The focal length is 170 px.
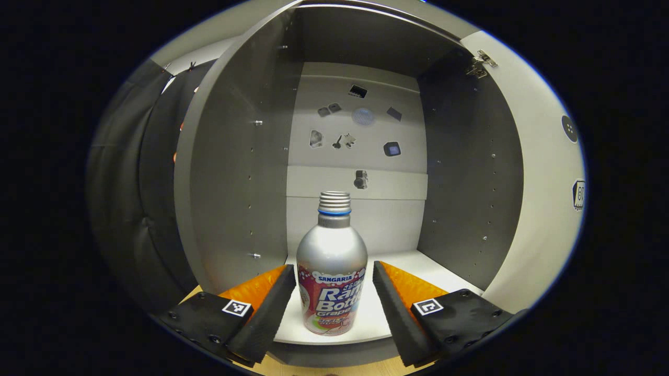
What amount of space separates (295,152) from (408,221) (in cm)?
33.2

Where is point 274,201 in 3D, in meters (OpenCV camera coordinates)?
(-0.098, 0.020, 0.262)

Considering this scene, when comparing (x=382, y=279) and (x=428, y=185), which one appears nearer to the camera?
(x=382, y=279)

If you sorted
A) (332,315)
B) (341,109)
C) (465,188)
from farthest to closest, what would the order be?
(341,109) → (465,188) → (332,315)

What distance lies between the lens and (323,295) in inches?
4.08

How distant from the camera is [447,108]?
0.274 meters

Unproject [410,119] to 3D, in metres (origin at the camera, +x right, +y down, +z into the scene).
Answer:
(0.206, -0.216, 0.375)

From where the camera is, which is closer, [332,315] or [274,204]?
[332,315]

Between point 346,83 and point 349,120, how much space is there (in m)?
0.133

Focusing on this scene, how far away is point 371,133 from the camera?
0.370 meters

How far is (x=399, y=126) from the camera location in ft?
1.228

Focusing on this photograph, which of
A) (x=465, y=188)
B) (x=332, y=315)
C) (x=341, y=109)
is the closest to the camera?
(x=332, y=315)

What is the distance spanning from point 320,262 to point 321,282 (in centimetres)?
2.0

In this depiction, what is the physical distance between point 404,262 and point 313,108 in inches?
18.27

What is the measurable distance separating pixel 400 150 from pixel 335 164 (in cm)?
16.7

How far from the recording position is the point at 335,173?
0.363 metres

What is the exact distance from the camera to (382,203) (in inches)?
14.88

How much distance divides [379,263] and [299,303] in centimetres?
16.1

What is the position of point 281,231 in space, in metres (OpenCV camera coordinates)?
(-0.105, 0.094, 0.315)

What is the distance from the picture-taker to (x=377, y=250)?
0.390 meters

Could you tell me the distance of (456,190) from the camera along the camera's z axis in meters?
0.278

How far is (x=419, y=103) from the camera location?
0.374 meters
